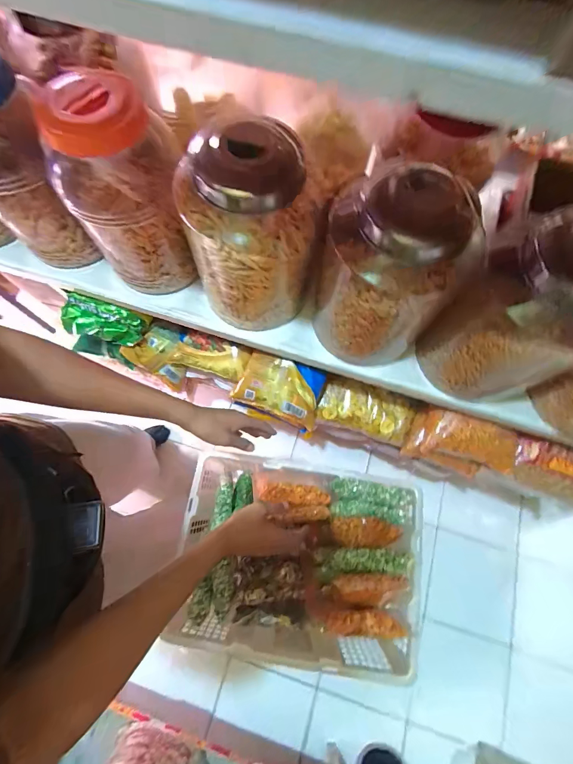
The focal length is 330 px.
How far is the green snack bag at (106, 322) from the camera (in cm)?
89.1
